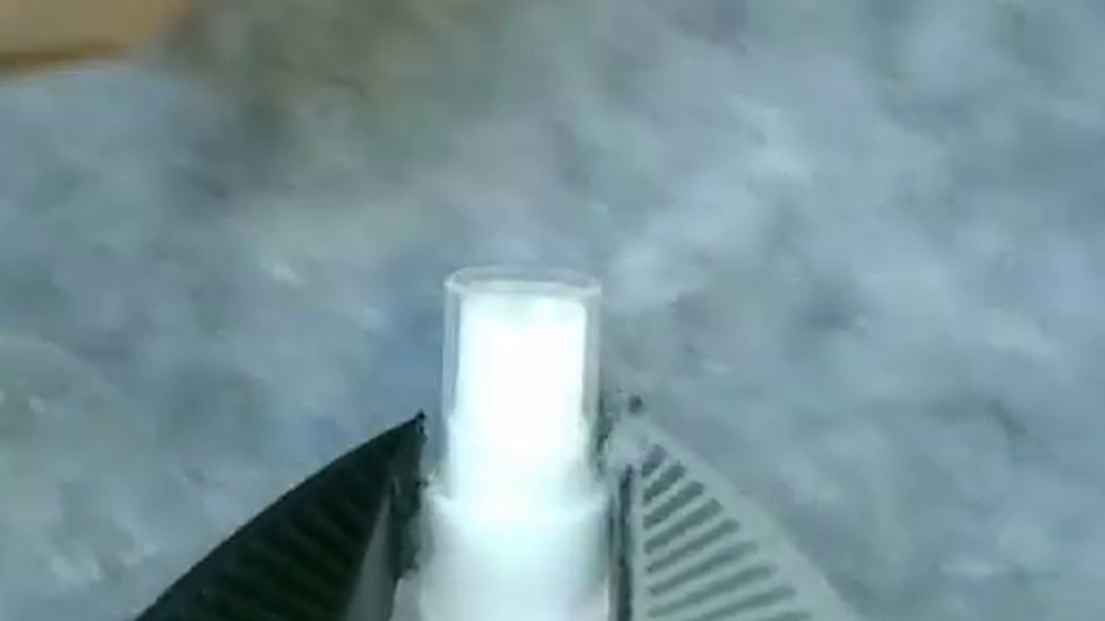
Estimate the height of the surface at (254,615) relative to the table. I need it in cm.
3.4 centimetres
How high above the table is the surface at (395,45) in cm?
0.0 centimetres
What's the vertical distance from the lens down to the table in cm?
11.1 centimetres
